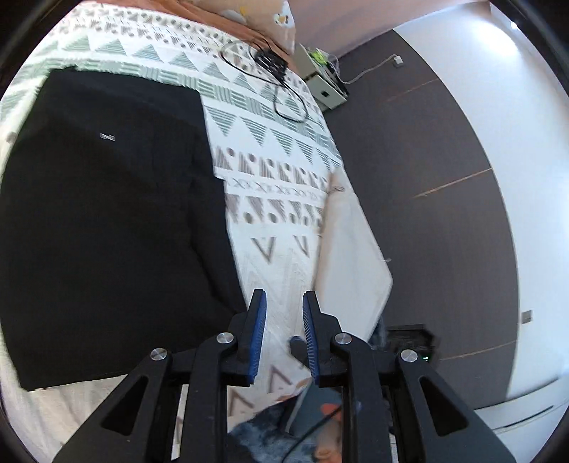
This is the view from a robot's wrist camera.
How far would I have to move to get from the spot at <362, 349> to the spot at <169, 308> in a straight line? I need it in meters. About 0.141 meters.
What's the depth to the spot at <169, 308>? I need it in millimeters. I'd say 147 millimeters.
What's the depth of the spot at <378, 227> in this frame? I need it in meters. Approximately 1.350 meters.
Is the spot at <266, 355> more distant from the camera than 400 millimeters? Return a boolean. False
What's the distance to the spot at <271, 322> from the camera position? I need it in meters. Looks like 0.282 meters.
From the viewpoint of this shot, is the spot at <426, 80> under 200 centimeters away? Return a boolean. True
